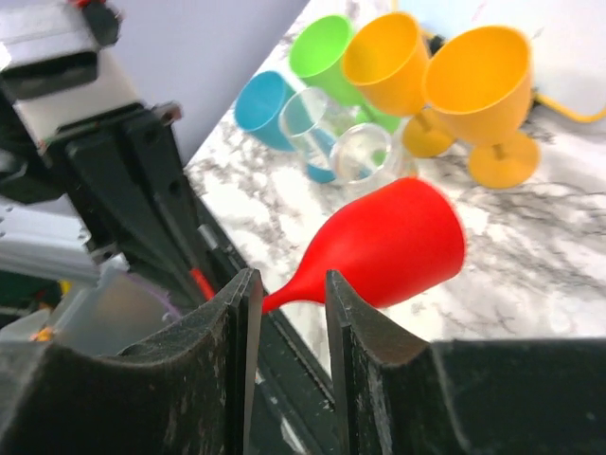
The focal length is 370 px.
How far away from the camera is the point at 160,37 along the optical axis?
0.668m

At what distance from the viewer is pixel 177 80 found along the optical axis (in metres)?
0.726

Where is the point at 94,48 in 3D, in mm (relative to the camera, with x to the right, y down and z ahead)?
(-98, -84, 170)

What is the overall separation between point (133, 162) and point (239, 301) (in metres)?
0.143

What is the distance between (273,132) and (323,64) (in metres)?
0.117

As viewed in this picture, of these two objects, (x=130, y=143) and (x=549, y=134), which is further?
(x=549, y=134)

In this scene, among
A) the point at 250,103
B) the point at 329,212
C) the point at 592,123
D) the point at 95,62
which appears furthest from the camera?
the point at 329,212

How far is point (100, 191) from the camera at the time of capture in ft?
0.647

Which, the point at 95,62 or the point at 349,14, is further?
the point at 349,14

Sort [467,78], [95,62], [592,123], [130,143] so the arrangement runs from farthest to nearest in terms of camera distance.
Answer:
[592,123]
[467,78]
[130,143]
[95,62]

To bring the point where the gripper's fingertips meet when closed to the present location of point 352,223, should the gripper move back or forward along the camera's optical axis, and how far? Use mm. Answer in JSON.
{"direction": "forward", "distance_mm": 88}

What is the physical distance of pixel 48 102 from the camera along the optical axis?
0.187 meters

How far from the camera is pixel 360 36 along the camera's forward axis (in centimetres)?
39.4

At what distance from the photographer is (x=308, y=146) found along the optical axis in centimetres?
38.6

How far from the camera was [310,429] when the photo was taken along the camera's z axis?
460mm

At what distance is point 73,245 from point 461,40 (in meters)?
0.524

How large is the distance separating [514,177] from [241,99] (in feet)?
1.122

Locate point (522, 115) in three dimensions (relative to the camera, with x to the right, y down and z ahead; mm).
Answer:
(186, -99, 316)

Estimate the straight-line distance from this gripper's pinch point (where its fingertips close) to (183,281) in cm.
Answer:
9.6

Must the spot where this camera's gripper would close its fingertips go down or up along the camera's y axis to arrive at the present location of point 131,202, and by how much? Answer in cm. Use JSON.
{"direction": "up", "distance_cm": 3.5}

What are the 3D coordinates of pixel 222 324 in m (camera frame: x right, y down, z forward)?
(-0.020, 0.023, 0.090)

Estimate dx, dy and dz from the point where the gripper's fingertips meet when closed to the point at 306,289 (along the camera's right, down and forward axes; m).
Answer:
(0.006, 0.018, 0.083)

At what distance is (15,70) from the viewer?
161 mm

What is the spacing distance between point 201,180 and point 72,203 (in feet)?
1.769

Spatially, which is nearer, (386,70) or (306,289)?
(306,289)

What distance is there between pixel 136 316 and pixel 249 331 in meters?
0.687

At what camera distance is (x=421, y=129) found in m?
0.499
